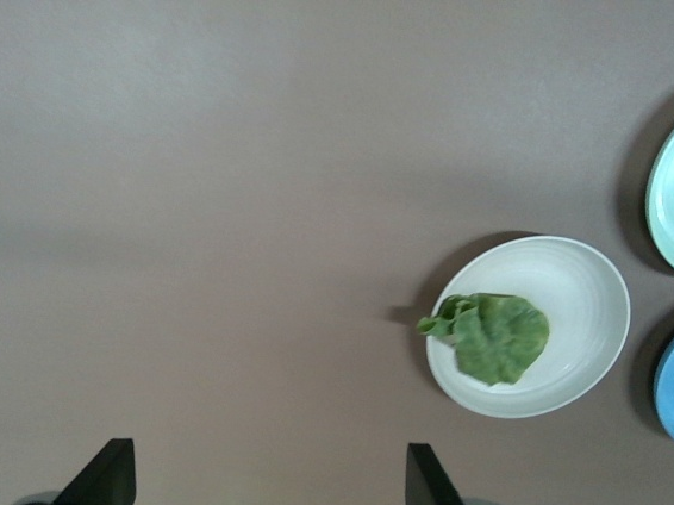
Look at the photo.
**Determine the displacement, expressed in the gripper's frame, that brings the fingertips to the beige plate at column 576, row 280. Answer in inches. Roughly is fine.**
11 inches to the right, 2 inches up, 12 inches forward

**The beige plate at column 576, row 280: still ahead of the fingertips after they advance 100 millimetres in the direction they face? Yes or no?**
yes

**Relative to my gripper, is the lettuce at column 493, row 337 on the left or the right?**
right

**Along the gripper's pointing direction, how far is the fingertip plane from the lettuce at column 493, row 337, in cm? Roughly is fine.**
30 centimetres

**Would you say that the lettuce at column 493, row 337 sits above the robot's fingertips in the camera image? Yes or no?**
yes

